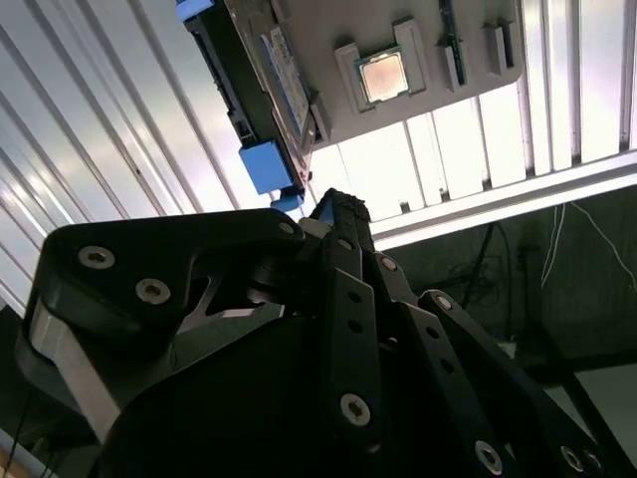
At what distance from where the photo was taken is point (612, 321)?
153.2cm

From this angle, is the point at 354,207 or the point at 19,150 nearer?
the point at 354,207

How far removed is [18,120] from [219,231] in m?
0.388

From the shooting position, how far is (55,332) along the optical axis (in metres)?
0.073

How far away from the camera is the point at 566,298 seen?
1.484 meters

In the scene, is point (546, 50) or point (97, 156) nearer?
point (546, 50)

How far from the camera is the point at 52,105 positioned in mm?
358

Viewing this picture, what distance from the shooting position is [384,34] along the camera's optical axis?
0.305 meters

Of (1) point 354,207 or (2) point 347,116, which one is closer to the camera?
(1) point 354,207

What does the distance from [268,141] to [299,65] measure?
148 millimetres

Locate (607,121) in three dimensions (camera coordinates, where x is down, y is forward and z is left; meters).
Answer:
(-0.101, 0.341, -0.254)

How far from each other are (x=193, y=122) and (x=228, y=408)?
0.341 metres

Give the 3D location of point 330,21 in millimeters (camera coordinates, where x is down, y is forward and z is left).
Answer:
(-166, 303, -11)

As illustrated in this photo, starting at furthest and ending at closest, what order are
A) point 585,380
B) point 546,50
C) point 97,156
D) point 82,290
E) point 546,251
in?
point 585,380
point 546,251
point 97,156
point 546,50
point 82,290

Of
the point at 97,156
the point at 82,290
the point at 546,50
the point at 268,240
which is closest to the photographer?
the point at 82,290

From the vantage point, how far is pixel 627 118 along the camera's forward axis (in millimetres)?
342

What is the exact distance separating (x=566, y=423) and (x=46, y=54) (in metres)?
0.428

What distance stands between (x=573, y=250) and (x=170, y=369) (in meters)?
1.604

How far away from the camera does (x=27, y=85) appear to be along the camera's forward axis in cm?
34.9

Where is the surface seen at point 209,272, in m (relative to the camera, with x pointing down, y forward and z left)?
(0.008, 0.095, 0.026)

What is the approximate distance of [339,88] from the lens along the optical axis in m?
0.327

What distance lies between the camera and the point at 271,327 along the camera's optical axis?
83 millimetres

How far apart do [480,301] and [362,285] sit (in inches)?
61.20
